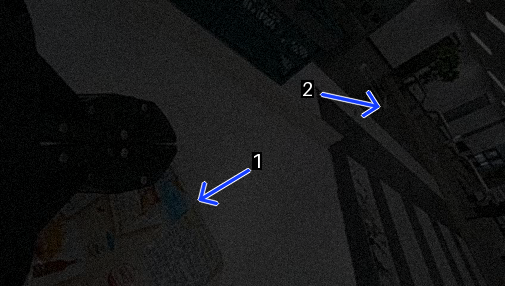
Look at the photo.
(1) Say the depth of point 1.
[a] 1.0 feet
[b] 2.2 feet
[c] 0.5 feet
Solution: a
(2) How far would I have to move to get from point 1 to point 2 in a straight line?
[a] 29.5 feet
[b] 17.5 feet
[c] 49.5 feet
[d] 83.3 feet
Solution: b
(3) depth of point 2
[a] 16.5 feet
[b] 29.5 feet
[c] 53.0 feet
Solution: a
